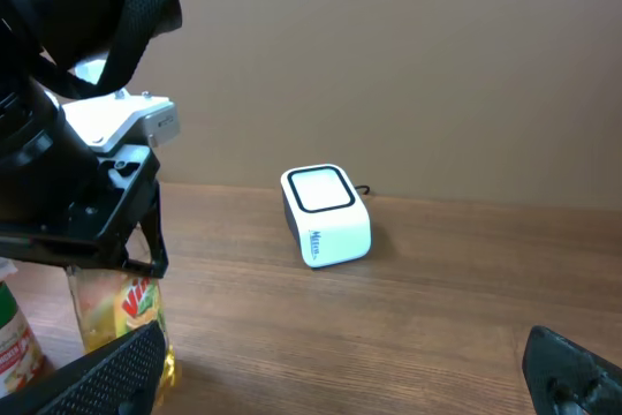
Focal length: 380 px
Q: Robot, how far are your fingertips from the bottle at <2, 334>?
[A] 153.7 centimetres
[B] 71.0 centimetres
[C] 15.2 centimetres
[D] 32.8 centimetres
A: D
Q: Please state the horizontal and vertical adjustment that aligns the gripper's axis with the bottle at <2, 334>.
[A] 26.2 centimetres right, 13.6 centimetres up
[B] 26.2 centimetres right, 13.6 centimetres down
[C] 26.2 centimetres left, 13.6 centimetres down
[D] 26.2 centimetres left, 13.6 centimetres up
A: C
